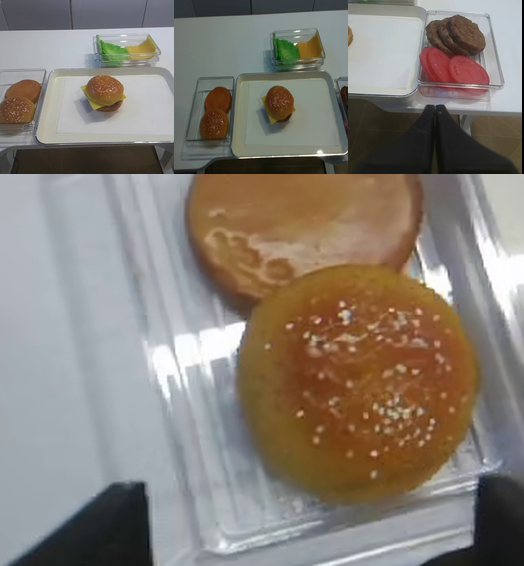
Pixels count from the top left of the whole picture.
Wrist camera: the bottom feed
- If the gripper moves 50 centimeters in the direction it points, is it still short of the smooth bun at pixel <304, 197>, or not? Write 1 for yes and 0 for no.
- 0
